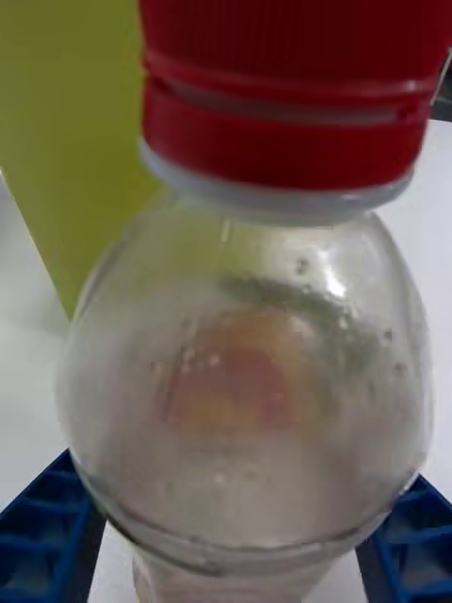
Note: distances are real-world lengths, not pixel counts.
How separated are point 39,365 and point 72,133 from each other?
0.512 feet

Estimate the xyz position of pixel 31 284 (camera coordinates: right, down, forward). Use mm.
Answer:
(-157, -17, 303)

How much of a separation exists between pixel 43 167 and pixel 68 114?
3.4 centimetres

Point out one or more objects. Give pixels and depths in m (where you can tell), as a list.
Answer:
- green bin (67, 141): 0.153 m
- bottle (246, 377)

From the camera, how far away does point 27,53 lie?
130mm

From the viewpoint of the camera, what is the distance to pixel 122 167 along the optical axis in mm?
157

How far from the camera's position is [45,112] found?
5.76 inches

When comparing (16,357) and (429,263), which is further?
(429,263)

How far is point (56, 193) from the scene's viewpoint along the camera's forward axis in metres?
0.176

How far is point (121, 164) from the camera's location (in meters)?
0.156

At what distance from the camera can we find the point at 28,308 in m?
0.282

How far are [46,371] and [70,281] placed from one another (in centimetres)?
6.3

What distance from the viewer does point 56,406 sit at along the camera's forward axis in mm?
223

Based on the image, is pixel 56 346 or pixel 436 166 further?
pixel 436 166

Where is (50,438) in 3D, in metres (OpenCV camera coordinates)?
(-0.096, 0.075, 0.205)

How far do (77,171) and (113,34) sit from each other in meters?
0.060

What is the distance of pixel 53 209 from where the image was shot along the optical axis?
0.186 meters

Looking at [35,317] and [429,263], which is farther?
[429,263]
